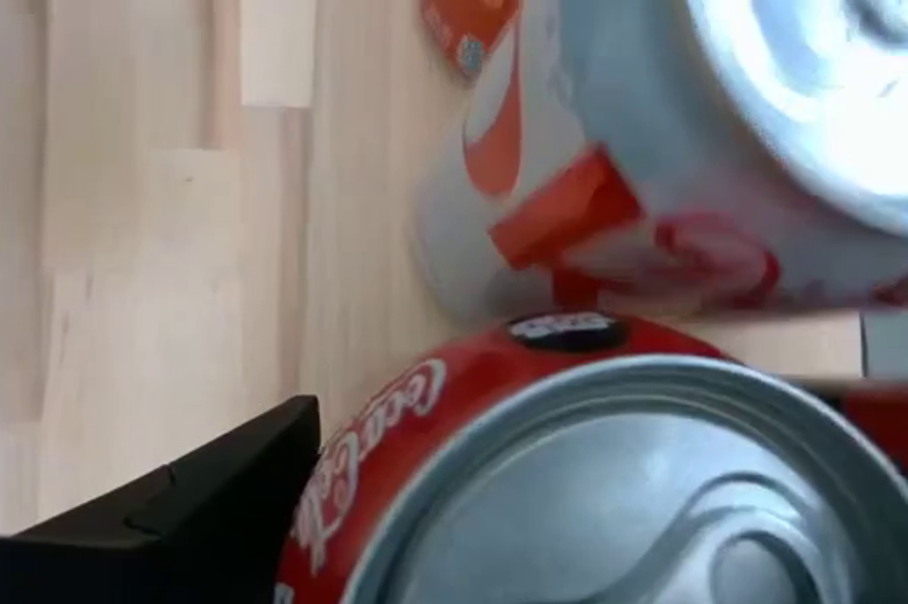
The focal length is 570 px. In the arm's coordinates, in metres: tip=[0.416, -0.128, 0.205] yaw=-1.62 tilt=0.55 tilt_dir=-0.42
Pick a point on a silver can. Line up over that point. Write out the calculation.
Silver can: at (683, 192)
Spot straight below the gripper: (387, 406)
Offset right in the image ≈ 0.004 m
Offset up in the image ≈ 0.026 m
Image right, in the arm's axes = (cos(yaw), sin(yaw)) = (cos(-1.62), sin(-1.62)) = (-0.049, -0.999)
Image up, in the arm's axes = (-sin(yaw), cos(yaw)) = (0.999, -0.049)
Move = offset right × image right + offset up × image up = 0.004 × (-0.049, -0.999) + 0.026 × (0.999, -0.049) = (0.026, -0.005) m
New position = tip + move = (0.416, -0.128) + (0.026, -0.005) = (0.442, -0.133) m
Length of the move = √(0.026² + (-0.005)²) = 0.026 m
Already lined up (within 0.02 m)? 0.026 ≥ 0.02, so no
